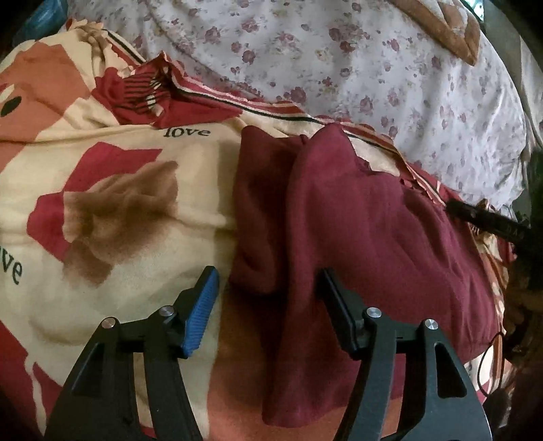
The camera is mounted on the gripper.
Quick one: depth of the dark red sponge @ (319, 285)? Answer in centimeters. Dark red sponge not visible.
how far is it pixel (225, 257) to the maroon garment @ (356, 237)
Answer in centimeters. 8.6 cm.
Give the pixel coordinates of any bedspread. (119, 210)
